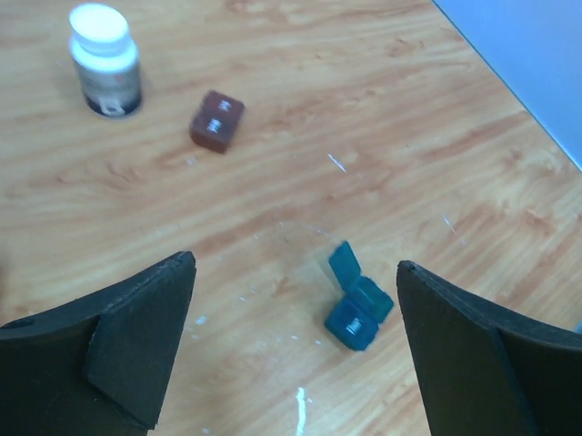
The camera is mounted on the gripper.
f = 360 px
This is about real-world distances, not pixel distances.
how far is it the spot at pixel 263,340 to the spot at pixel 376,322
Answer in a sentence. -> They're about 3.9 inches apart.
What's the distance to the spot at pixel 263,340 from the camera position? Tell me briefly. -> Depth: 11.5 inches.
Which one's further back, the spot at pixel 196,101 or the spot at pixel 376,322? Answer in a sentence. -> The spot at pixel 196,101 is the farther one.
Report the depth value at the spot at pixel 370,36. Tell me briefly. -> Approximately 20.4 inches.
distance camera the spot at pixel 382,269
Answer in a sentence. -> It's about 14.0 inches away.
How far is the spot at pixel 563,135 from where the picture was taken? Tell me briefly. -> Looks like 23.6 inches.
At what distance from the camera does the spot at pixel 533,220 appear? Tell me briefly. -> Around 18.0 inches.
